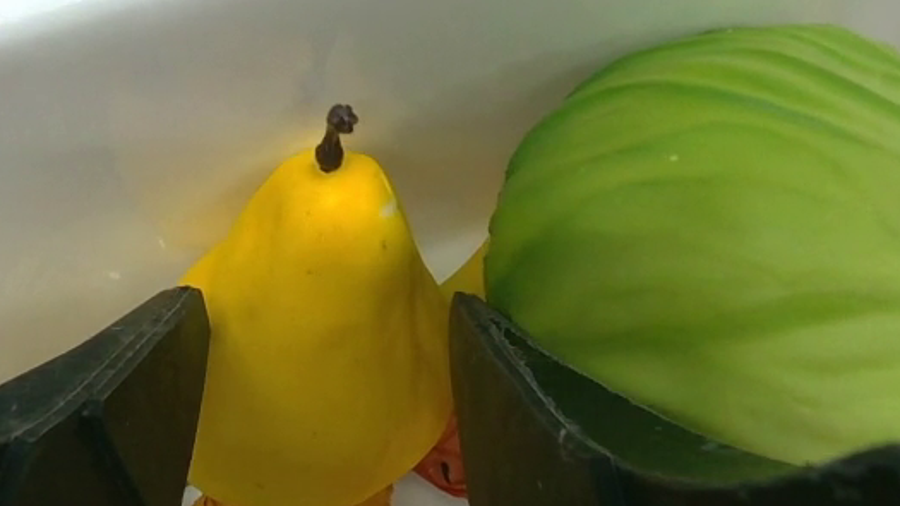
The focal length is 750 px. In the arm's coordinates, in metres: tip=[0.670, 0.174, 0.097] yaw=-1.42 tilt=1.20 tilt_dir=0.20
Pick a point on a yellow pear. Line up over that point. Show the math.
Yellow pear: at (324, 402)
Where the gripper would land: (324, 303)
Error right in the picture ~ 0.001 m
Error up in the picture ~ -0.019 m
Picture right, in the arm's axes = (cos(yaw), sin(yaw)) = (cos(-1.42), sin(-1.42)) = (0.150, -0.989)
Picture up, in the arm's axes = (-sin(yaw), cos(yaw)) = (0.989, 0.150)
Move = error right * picture right + error up * picture up = 0.001 * (0.150, -0.989) + (-0.019) * (0.989, 0.150) = (-0.019, -0.004) m
New position = tip + move = (0.670, 0.174) + (-0.019, -0.004) = (0.651, 0.170) m
Distance to move = sqrt((-0.019)**2 + (-0.004)**2) = 0.019 m
Lined up before the move (within 0.02 m)? 0.019 < 0.02, so yes
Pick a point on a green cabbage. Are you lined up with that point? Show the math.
Green cabbage: at (779, 222)
Where the gripper would land: (324, 303)
Error right in the picture ~ 0.068 m
Error up in the picture ~ 0.000 m
Picture right, in the arm's axes = (cos(yaw), sin(yaw)) = (cos(-1.42), sin(-1.42)) = (0.150, -0.989)
Picture up, in the arm's axes = (-sin(yaw), cos(yaw)) = (0.989, 0.150)
Move = error right * picture right + error up * picture up = 0.068 * (0.150, -0.989) + 0.000 * (0.989, 0.150) = (0.010, -0.067) m
New position = tip + move = (0.670, 0.174) + (0.010, -0.067) = (0.680, 0.107) m
Distance to move = sqrt(0.010**2 + (-0.067)**2) = 0.068 m
Lined up (within 0.02 m)? 0.068 >= 0.02, so no
